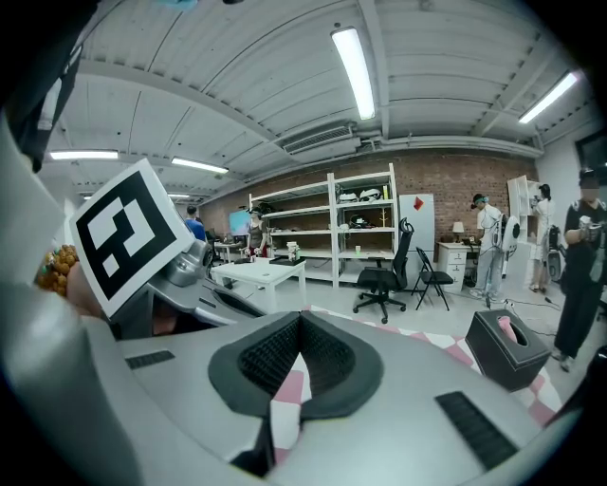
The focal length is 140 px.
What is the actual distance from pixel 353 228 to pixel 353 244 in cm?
70.1

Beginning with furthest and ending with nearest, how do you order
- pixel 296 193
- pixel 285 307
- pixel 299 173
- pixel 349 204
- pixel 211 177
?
pixel 211 177 → pixel 299 173 → pixel 296 193 → pixel 349 204 → pixel 285 307

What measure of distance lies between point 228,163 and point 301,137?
2.122m

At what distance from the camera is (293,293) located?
245.2 centimetres

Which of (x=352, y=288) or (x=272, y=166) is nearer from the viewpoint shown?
(x=352, y=288)

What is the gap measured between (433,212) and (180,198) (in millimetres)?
8172

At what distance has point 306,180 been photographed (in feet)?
11.288

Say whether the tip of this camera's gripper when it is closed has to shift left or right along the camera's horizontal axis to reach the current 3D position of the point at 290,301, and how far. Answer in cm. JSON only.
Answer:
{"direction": "left", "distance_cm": 18.2}

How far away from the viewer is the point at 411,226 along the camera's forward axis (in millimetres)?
1481

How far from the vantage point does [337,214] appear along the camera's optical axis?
258.2cm

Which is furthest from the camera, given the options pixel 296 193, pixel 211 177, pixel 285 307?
pixel 211 177

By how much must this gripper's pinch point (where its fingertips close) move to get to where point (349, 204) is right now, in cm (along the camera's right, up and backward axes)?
(79.7, 68.4, -220.5)

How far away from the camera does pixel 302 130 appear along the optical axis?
213.3 centimetres

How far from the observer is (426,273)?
1.648 metres

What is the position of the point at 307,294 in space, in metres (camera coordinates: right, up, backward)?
(0.090, -0.901, -2.370)

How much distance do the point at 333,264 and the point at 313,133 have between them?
2.564 metres

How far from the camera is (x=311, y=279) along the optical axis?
302.4 cm

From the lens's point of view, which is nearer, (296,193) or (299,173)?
(296,193)

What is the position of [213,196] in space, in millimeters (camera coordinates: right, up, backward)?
(-3723, 1934, -5336)

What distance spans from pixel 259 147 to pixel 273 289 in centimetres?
300.1

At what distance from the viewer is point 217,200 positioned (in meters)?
5.677

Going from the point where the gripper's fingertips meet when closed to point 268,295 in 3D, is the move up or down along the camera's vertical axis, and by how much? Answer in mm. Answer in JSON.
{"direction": "down", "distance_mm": 361}

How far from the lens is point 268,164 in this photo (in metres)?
3.855

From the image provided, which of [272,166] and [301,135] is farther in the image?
[272,166]

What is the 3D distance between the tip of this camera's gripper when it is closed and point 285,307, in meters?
2.154

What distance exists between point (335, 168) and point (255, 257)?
2695mm

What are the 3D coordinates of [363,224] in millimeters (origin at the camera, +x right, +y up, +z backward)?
(1020, 292, -2278)
